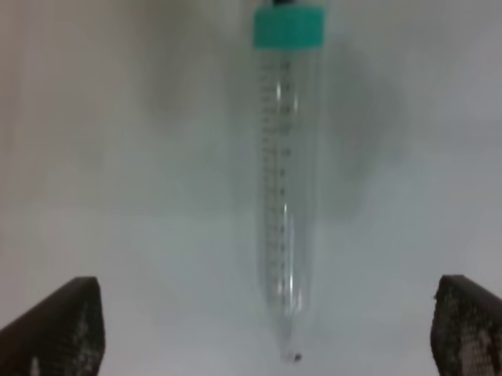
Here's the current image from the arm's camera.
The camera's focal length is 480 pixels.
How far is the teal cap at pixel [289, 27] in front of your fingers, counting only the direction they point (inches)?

2.4

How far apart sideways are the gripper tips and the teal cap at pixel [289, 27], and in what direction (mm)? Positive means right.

11

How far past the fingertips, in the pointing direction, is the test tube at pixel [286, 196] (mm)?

55

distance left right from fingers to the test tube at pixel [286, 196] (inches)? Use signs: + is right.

0.4

